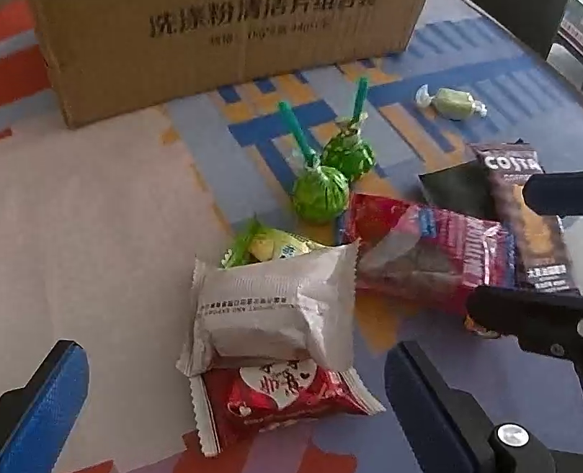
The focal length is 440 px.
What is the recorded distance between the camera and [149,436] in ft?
0.472

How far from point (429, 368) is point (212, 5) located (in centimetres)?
18.2

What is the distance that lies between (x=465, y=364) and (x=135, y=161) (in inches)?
7.16

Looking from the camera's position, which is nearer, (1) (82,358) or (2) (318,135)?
(1) (82,358)

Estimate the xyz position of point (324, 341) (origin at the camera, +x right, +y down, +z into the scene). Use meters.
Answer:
(0.011, 0.033, 0.137)

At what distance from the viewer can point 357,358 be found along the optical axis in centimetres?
17.1

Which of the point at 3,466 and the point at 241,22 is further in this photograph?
the point at 241,22

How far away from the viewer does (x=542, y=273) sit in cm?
18.9

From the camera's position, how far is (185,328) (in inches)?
6.63

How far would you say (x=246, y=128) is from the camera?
23.0cm

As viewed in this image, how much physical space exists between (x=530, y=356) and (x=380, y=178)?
116 millimetres

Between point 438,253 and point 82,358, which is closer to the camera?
point 82,358

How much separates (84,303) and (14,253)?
1.79 inches

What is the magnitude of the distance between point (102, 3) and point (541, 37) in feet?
2.246

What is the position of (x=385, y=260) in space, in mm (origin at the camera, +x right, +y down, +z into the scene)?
(38, 10, 176)

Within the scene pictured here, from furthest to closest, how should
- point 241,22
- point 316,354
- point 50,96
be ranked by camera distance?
point 50,96 → point 241,22 → point 316,354

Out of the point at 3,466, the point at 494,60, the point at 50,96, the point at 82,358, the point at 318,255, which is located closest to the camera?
the point at 3,466

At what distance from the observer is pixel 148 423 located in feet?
0.480

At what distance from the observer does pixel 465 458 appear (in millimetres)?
71

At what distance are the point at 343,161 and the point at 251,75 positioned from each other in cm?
8.6

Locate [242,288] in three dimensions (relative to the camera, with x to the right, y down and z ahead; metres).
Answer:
(-0.016, 0.018, 0.149)

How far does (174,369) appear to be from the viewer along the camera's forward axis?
15.9 cm

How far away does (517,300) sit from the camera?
0.126m
